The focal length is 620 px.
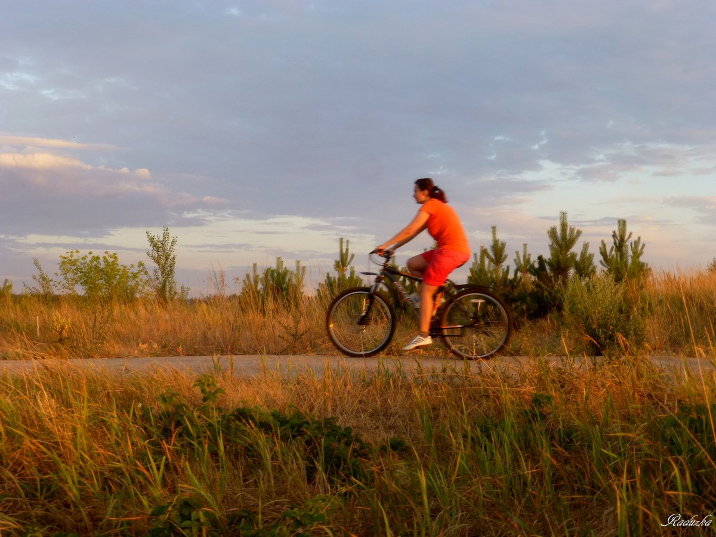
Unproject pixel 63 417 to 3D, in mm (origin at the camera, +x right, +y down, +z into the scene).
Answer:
(-2088, 1056, 4410)

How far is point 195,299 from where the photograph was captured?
13.4 meters

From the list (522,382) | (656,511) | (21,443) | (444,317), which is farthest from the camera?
(444,317)

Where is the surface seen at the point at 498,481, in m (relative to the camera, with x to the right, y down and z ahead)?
(0.78, 1.19, 3.47)

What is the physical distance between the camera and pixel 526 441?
428 cm

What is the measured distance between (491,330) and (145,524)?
5.41 meters

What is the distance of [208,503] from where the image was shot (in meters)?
3.33

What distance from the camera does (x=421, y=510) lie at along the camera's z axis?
3.25 metres

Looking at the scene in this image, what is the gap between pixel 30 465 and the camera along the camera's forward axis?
387 cm

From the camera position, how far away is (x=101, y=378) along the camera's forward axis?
5.54m

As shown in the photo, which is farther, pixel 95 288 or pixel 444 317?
pixel 95 288

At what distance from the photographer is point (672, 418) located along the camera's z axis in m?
3.88

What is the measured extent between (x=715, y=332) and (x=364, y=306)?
6.53 m

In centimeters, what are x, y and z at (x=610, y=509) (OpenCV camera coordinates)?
(129, 123, 318)

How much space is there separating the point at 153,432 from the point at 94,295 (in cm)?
1128

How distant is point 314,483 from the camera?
12.7 ft

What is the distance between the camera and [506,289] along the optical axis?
13.1 meters

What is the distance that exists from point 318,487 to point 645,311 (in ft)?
27.6

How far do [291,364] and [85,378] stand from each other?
200 cm

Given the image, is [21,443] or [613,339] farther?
[613,339]

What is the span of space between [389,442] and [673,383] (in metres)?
2.41

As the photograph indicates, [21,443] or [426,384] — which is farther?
[426,384]

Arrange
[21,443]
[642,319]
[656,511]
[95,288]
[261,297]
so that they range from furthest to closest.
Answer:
[95,288], [261,297], [642,319], [21,443], [656,511]
